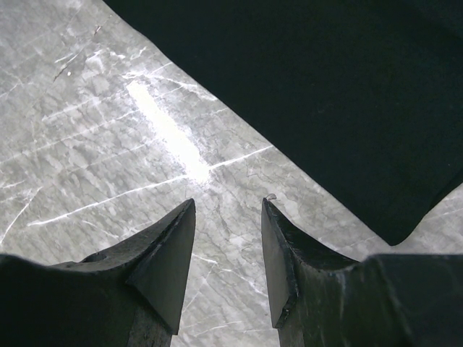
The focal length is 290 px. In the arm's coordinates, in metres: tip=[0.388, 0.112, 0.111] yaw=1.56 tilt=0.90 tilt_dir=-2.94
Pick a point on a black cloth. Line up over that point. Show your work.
Black cloth: at (349, 83)
Going straight down, the gripper lands at: (262, 192)
Error right in the image ≈ 0.071 m
Error up in the image ≈ 0.087 m
Image right, in the arm's axes = (cos(yaw), sin(yaw)) = (cos(1.56), sin(1.56)) = (0.011, 1.000)
Image up, in the arm's axes = (-sin(yaw), cos(yaw)) = (-1.000, 0.011)
Move = error right × image right + error up × image up = 0.071 × (0.011, 1.000) + 0.087 × (-1.000, 0.011) = (-0.086, 0.072) m
Goal = tip + move = (0.388, 0.112) + (-0.086, 0.072) = (0.302, 0.184) m
Distance to move = √((-0.086)² + 0.072²) = 0.112 m
Lined up before moving (within 0.02 m)? 0.112 ≥ 0.02, so no
